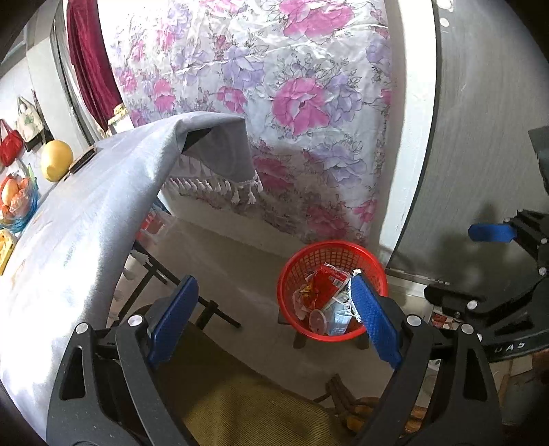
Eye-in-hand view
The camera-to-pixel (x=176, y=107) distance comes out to 46.3 centimeters.
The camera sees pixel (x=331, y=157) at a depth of 35.1 centimeters.
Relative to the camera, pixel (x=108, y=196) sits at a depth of 14.2 centimeters.
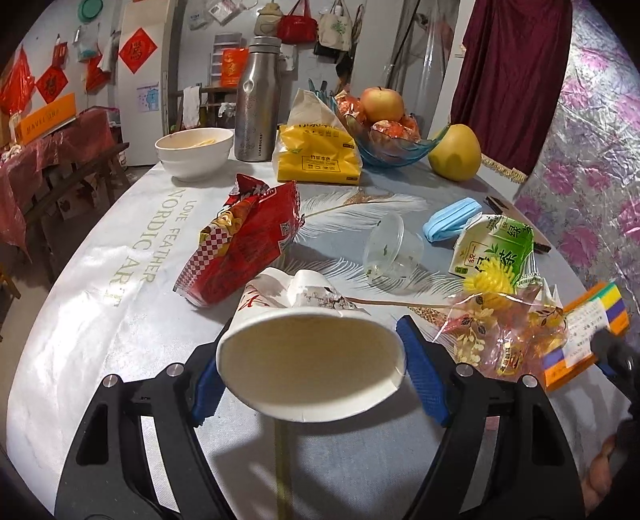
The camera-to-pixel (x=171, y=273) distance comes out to 17.8 centimeters.
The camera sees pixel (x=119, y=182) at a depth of 133.5 centimeters.
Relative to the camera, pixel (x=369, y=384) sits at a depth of 9.7 centimeters.
